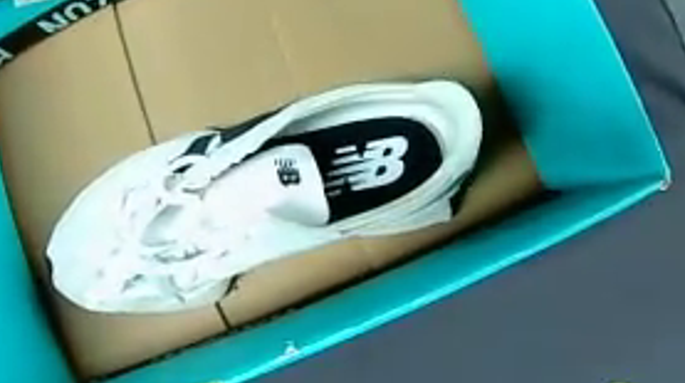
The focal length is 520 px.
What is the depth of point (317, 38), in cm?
36.6
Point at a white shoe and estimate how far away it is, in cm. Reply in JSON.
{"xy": [369, 159], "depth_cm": 31.9}
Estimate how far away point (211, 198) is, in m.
0.269
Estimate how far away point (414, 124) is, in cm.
32.2
